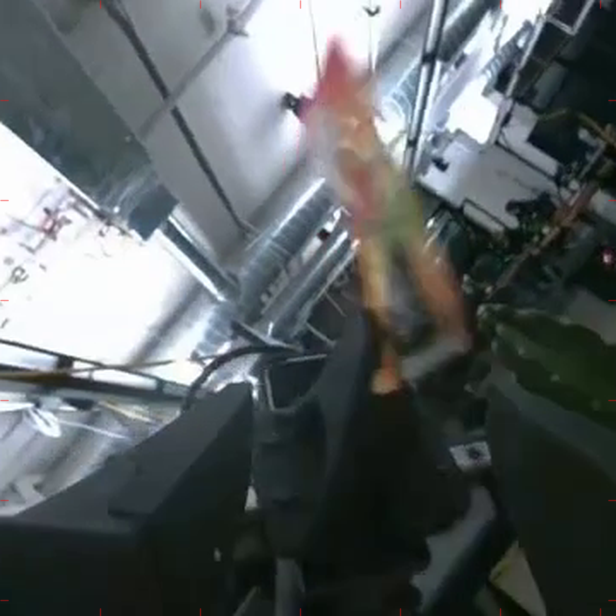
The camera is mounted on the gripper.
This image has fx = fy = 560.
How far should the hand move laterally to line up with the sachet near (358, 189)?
0.2 cm to the left
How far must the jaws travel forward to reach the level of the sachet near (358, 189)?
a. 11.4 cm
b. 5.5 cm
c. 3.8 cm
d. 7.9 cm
c
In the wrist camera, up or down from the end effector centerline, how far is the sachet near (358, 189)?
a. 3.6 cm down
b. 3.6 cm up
b
